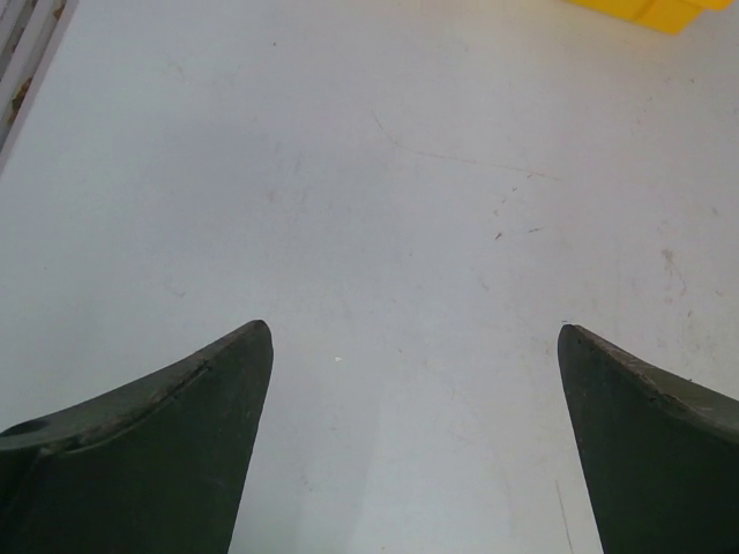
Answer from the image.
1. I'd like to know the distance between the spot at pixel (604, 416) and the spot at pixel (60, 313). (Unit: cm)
33.9cm.
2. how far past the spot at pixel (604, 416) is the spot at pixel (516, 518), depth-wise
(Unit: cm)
22.7cm.
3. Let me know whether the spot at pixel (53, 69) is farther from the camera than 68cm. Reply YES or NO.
NO.
